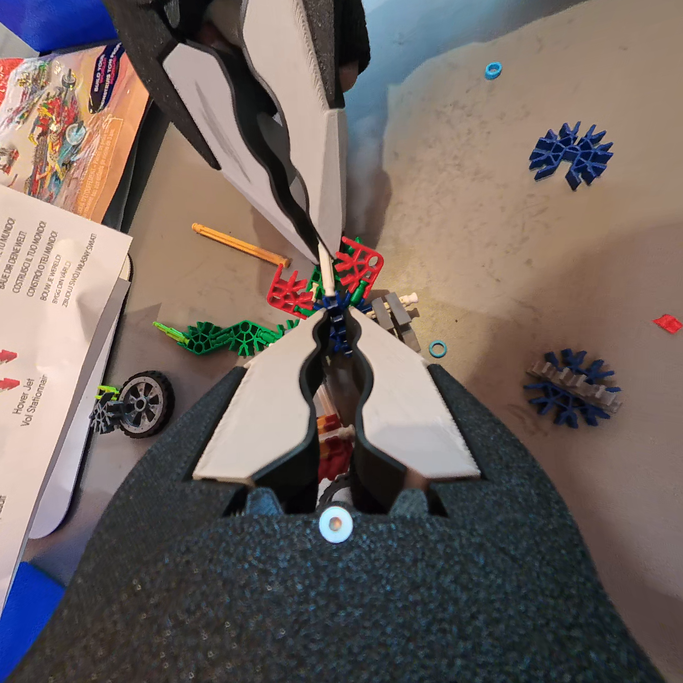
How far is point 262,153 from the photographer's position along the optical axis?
131mm

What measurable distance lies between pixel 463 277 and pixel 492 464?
12.6 cm

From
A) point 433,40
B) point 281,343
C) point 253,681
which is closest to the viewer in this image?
point 253,681

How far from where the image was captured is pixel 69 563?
197 millimetres

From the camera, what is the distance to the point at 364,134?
199mm

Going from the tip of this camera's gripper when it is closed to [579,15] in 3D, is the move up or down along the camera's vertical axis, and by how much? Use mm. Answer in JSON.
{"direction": "up", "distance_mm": 185}

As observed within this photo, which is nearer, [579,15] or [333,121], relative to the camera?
[333,121]

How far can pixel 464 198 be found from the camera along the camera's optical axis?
175 mm

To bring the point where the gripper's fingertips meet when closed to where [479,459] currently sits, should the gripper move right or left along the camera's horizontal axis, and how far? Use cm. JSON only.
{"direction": "right", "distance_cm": 3.2}

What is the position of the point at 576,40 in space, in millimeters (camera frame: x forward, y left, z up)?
(174, -142, 183)

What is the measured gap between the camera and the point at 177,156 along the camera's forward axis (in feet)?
0.782

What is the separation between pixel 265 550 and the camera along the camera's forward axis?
0.048 meters

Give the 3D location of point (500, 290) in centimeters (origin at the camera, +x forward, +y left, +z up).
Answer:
(16.1, -8.9, 2.9)

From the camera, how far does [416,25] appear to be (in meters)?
0.204

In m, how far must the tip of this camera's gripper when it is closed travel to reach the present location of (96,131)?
0.270

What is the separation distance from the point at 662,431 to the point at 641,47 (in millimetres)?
214

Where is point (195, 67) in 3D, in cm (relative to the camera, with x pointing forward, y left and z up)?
(11.3, 5.8, 10.9)

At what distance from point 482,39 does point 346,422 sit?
0.866 ft

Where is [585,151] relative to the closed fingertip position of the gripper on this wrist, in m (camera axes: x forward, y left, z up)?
(0.005, -0.133, 0.088)

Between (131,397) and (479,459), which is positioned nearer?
(479,459)

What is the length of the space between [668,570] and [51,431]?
26.2cm

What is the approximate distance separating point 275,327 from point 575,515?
18.8cm

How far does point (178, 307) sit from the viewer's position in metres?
0.213

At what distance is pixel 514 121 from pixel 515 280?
0.102 metres

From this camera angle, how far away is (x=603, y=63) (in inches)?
6.61

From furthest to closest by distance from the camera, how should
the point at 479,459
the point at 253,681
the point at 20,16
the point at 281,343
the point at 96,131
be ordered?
the point at 20,16
the point at 96,131
the point at 281,343
the point at 479,459
the point at 253,681
